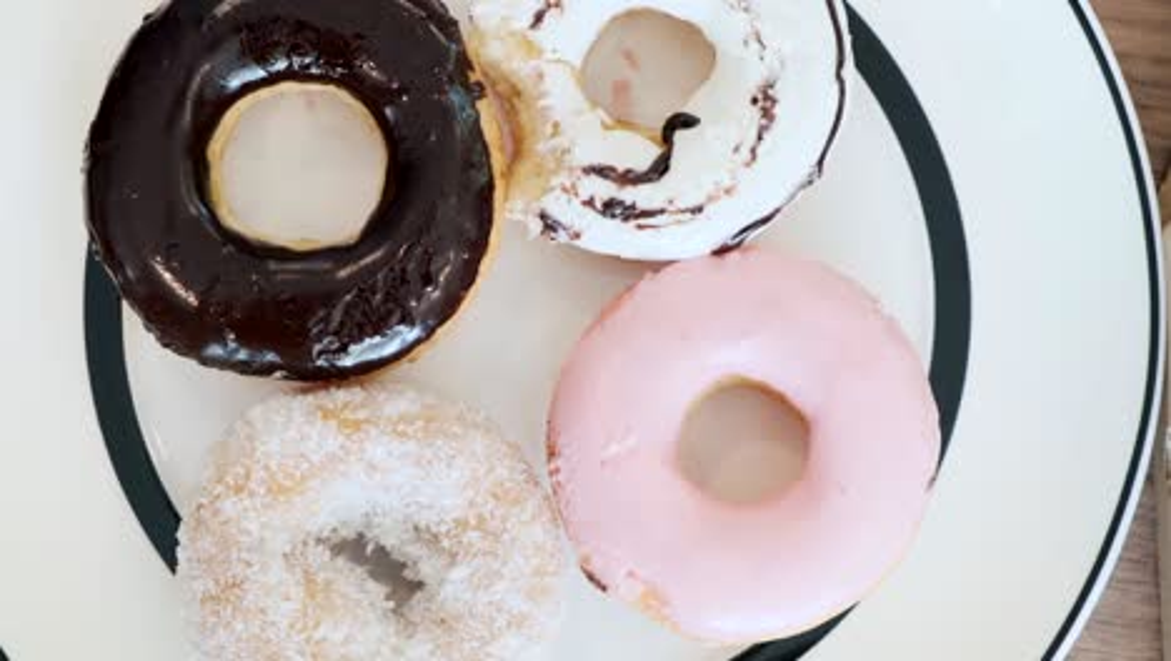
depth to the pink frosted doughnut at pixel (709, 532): 48 cm
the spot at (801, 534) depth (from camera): 48 cm
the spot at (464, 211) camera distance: 47 cm
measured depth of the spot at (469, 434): 49 cm
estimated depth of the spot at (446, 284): 48 cm
